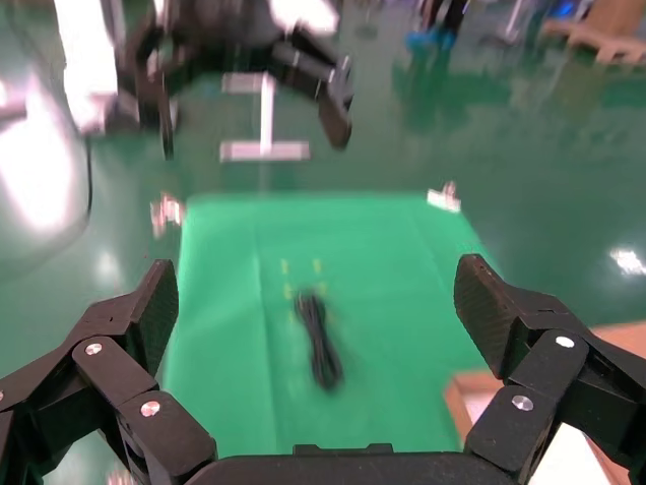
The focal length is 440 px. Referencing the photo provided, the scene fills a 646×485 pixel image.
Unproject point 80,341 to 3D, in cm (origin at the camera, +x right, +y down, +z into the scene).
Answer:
(-5.7, 2.3, 9.9)

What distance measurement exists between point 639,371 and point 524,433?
0.129ft

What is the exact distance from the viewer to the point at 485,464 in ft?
0.224

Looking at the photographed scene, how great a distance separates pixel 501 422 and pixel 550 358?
2.6 centimetres

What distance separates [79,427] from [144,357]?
0.022m

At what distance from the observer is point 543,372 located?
0.301 feet

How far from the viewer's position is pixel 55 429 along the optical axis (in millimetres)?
88

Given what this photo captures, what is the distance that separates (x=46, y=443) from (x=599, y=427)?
119 mm

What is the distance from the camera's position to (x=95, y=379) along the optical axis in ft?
0.280

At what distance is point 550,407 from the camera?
83 millimetres

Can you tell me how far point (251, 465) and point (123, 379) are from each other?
0.036m

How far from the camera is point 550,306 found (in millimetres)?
120

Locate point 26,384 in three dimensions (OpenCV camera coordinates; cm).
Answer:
(-6.0, 2.9, 8.4)

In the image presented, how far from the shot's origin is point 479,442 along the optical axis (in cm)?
7.4

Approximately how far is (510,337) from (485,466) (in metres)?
0.056

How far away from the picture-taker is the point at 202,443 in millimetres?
72

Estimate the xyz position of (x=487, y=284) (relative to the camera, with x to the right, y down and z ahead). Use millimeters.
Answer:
(47, 12, 132)

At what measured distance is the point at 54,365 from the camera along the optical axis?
9.1cm
